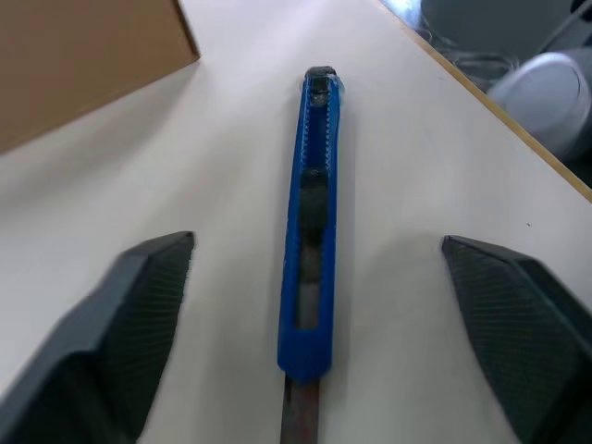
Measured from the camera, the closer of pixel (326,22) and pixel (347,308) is pixel (347,308).
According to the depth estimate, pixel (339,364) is 3.7 in from the camera.
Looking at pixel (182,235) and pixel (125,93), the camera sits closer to pixel (182,235).
